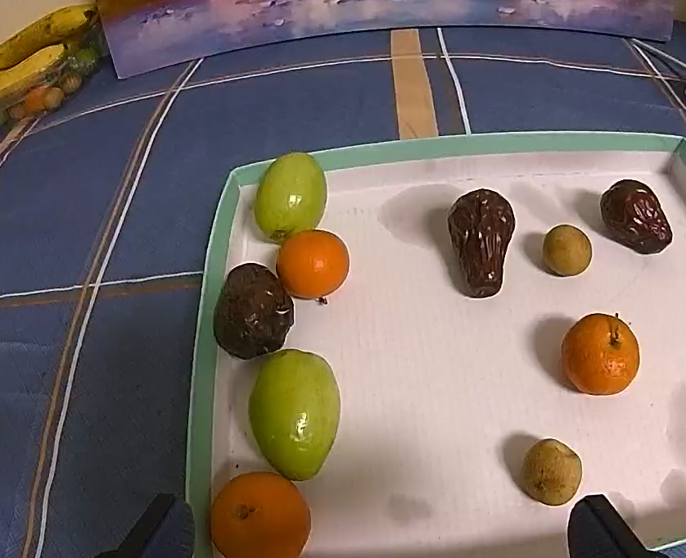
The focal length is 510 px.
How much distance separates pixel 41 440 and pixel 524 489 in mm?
244

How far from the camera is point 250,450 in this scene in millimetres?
208

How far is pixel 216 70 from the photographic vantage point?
44.0cm

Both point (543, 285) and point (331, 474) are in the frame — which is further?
point (543, 285)

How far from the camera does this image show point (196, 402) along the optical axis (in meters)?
0.200

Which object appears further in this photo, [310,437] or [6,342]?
[6,342]

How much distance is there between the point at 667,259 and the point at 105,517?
0.323 meters

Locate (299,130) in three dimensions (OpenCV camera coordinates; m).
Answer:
(-0.032, -0.106, 0.345)

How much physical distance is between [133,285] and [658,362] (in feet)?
0.950

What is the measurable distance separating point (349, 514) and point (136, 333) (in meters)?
0.155

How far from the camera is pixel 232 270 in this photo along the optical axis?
0.251m

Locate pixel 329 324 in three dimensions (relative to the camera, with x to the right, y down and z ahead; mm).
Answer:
(-7, 22, 242)

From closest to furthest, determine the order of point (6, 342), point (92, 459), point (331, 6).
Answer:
point (92, 459)
point (6, 342)
point (331, 6)

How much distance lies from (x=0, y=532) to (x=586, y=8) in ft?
2.016

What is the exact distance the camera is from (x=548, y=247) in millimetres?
237

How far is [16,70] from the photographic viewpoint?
444 millimetres

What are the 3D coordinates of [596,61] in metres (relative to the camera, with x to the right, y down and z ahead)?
(0.219, -0.205, 0.381)

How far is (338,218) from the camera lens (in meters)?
0.287

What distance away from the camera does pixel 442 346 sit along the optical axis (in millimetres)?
226

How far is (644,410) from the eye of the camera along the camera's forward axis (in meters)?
0.190

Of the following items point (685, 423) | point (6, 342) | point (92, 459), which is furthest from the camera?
point (6, 342)

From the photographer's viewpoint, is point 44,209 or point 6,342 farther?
point 44,209

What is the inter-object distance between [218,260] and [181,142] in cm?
15.9
